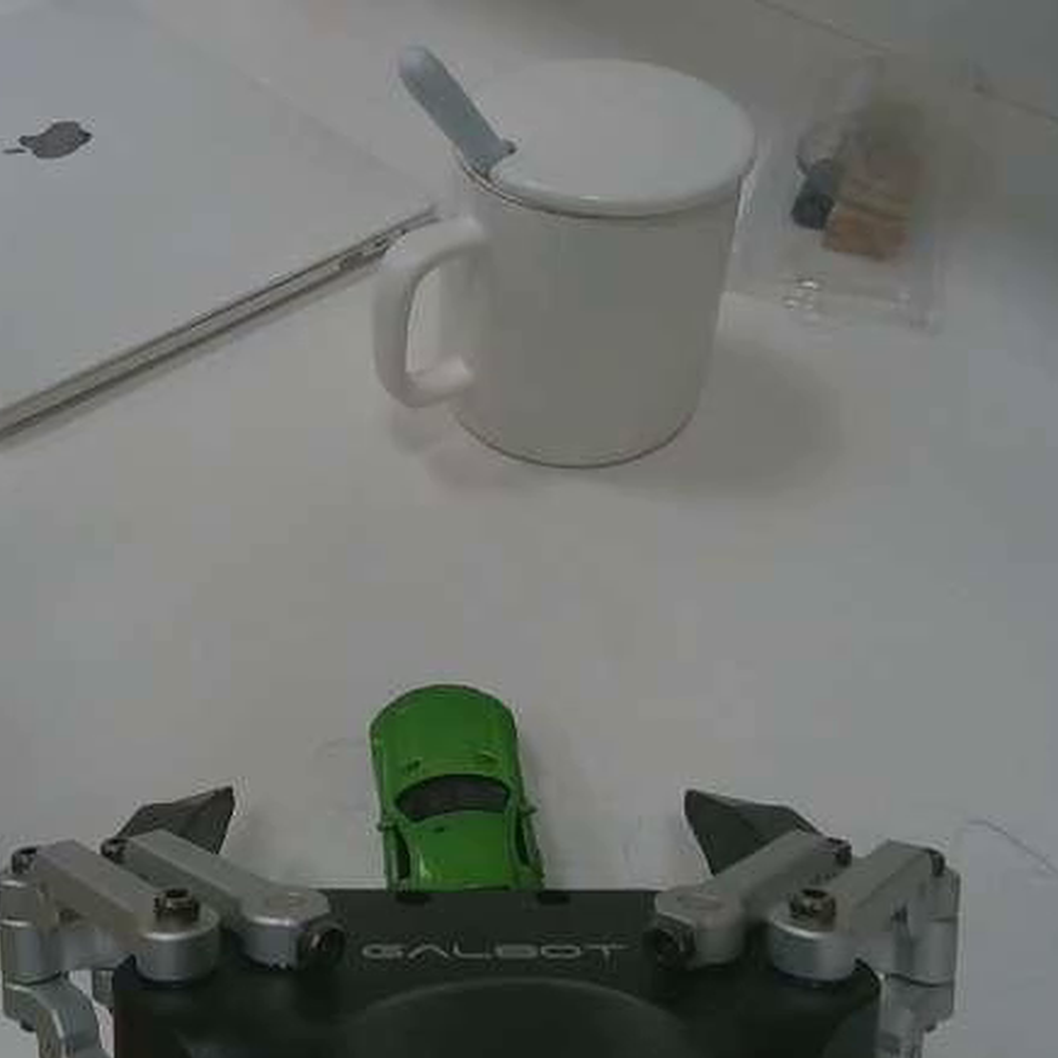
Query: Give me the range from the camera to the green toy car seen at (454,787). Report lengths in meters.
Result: 0.228 m.
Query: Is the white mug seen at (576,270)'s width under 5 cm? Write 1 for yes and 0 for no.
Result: 0
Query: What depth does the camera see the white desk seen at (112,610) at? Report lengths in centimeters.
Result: 28.6 cm.
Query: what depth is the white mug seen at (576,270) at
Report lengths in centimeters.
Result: 26.3 cm.
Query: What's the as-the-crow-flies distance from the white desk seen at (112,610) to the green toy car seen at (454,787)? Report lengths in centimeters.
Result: 12.3 cm.
